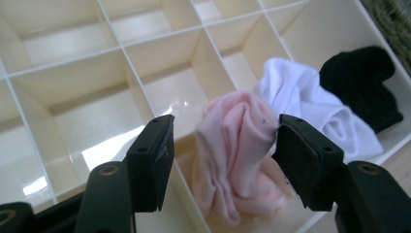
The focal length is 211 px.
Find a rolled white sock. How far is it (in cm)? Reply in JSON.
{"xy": [310, 104], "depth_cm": 14.8}
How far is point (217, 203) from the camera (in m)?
0.097
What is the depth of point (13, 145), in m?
0.135
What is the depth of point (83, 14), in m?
0.164
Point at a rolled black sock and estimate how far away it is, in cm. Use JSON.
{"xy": [361, 84], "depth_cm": 15.6}
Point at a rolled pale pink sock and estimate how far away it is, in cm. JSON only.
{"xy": [238, 155], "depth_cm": 9.5}
